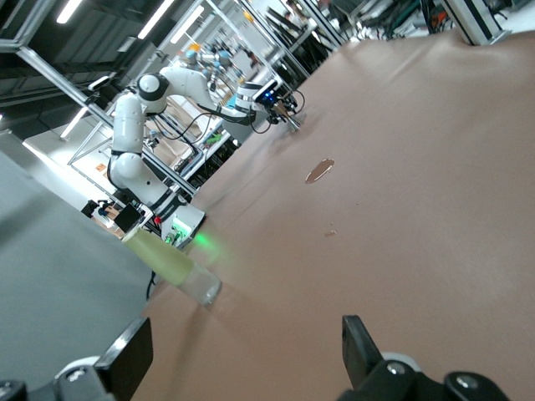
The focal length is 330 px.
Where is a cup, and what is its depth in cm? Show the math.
Location: (168, 262)
Edges: (127, 234), (217, 295)
Apparent size = sqrt((217 - 127)^2 + (295 - 234)^2) = 109 px
Physical size ≈ 23.9 cm
Depth = focal length * physical size / apparent size = 330 * 23.9 / 109 = 72.4 cm
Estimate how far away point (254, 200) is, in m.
1.017
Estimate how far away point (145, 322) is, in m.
0.143
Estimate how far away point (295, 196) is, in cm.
79.7
